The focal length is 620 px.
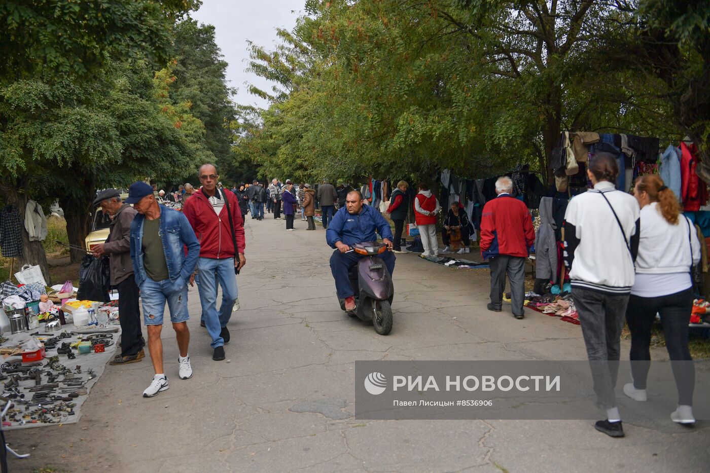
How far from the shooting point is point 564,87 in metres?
9.47

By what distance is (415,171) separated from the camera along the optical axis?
16.4 meters

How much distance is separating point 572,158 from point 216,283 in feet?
16.0

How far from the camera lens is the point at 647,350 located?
478 centimetres

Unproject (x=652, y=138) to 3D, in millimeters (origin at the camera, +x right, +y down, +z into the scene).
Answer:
(3969, -1304, 8242)

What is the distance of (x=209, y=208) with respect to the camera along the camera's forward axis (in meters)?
6.86

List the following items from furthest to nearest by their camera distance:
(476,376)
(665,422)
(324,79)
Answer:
(324,79) > (476,376) > (665,422)

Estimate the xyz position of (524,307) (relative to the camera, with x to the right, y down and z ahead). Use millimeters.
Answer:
(2459, 1029, 8969)

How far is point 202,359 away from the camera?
670 cm

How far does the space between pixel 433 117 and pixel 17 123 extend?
7573 mm

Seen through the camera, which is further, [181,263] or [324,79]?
[324,79]

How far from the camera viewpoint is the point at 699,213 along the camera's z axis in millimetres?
7570

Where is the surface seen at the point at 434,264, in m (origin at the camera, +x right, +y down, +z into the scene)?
(1.76, 0.63, 13.70)

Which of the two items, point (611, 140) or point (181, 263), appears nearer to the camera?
point (181, 263)

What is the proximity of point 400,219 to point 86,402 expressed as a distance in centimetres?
1091

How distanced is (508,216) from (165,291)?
184 inches

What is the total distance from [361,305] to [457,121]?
3.64 meters

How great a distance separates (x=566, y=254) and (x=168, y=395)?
3645mm

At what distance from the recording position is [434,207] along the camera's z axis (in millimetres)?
13719

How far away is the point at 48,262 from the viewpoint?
1978 centimetres

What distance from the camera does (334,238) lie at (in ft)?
25.4

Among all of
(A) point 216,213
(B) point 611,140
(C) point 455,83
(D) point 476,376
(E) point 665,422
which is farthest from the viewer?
(C) point 455,83

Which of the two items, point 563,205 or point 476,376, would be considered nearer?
point 476,376
